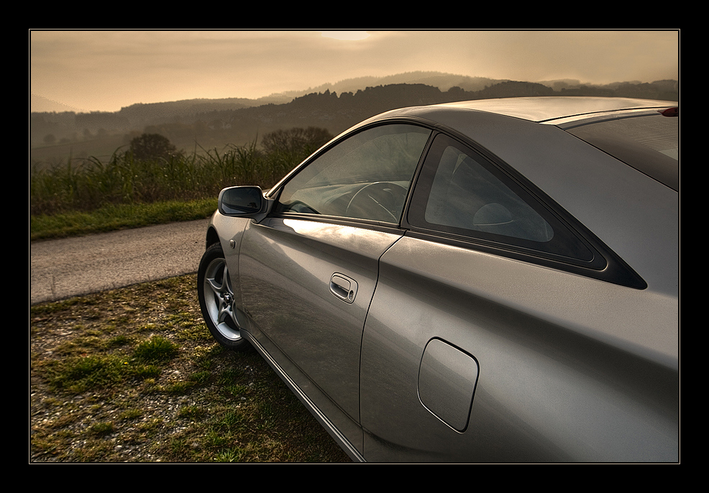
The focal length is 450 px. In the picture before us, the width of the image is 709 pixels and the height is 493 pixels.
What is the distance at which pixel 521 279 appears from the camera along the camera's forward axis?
3.84 ft

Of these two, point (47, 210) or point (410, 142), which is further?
point (47, 210)

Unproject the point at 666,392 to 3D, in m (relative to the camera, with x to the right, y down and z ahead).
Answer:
(0.60, 0.28, 0.86)

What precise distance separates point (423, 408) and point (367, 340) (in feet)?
1.12

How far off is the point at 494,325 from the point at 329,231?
1.04 meters

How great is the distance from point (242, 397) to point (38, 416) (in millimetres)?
1269

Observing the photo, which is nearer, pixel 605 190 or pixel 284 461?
pixel 605 190

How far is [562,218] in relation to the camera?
1203 millimetres

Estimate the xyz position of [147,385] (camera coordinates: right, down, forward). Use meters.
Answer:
(-1.45, 0.97, 3.15)

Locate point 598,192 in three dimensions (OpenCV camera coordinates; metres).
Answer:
(0.64, -0.14, 1.18)

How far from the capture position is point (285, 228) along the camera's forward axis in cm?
238

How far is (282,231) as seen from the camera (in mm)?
2377

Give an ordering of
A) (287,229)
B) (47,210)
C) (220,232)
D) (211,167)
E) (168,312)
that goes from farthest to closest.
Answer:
(211,167) > (47,210) > (168,312) > (220,232) > (287,229)

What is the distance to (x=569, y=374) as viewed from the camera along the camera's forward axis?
99 cm

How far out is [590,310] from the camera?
101 cm

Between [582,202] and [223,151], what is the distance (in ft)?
36.2

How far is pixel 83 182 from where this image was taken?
9516 millimetres

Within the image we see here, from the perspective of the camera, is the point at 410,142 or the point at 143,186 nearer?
the point at 410,142

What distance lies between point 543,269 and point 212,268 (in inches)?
111

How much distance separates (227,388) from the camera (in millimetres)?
3029

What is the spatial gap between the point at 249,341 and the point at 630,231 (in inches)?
93.2

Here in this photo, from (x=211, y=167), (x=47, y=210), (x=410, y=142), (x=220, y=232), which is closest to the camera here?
(x=410, y=142)

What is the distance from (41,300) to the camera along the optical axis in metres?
4.69
